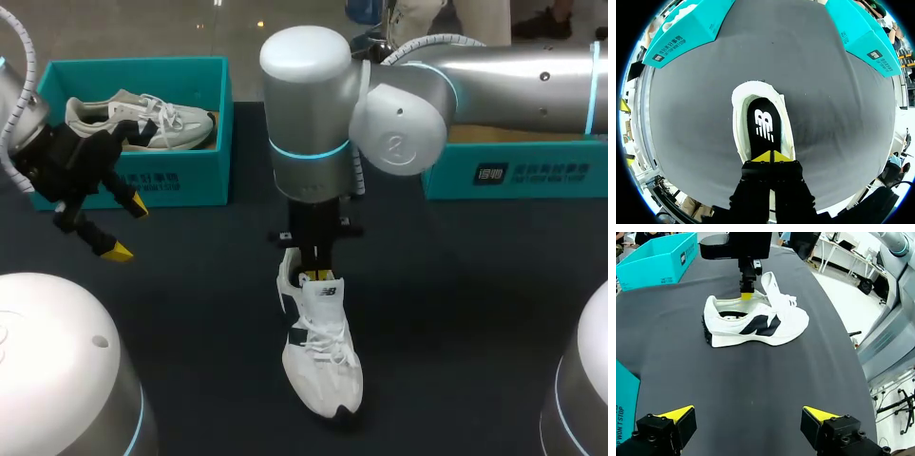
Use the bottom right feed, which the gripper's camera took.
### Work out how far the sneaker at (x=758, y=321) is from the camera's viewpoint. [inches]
Approx. 13.0 in.

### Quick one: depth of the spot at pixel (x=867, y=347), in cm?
Approx. 67.3 cm.

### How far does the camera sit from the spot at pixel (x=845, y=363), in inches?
Approx. 16.5 in.

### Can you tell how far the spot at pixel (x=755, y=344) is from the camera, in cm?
Approx. 38.3 cm.

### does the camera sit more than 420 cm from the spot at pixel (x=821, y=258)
No.

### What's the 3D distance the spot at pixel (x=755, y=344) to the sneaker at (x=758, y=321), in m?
Approx. 0.075 m.

